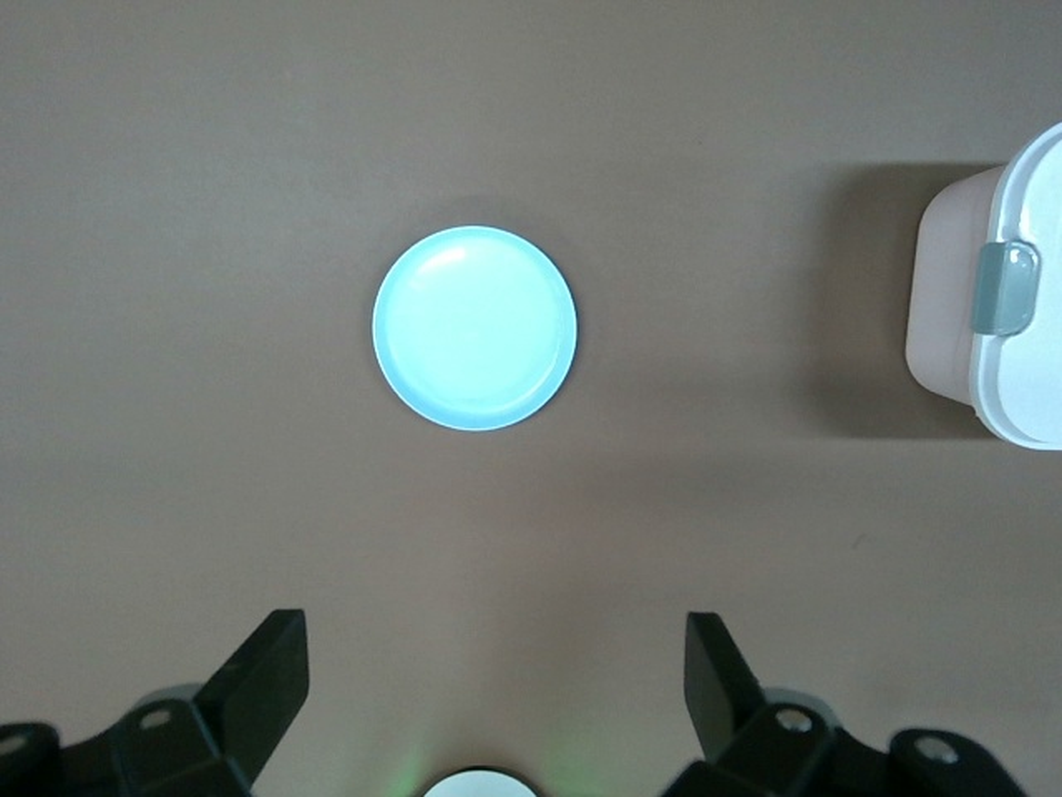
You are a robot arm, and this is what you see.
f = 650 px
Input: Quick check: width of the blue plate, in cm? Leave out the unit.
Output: 18.7
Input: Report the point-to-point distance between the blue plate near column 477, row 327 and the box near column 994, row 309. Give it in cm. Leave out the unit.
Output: 40.9
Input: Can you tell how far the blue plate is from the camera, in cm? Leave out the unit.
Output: 60.1
